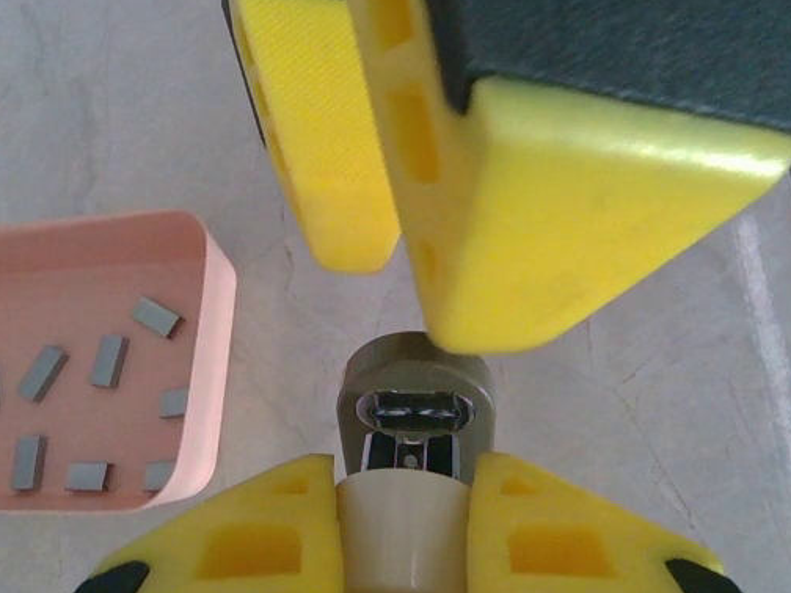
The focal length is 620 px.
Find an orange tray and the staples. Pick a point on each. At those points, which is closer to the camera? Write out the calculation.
Orange tray: at (214, 338), depth: about 27.5 cm
Staples: at (43, 374), depth: about 30.6 cm
Depths: 27.5 < 30.6
Closer to the camera: orange tray
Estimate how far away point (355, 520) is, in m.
0.072
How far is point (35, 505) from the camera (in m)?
0.266
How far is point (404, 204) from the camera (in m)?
0.068
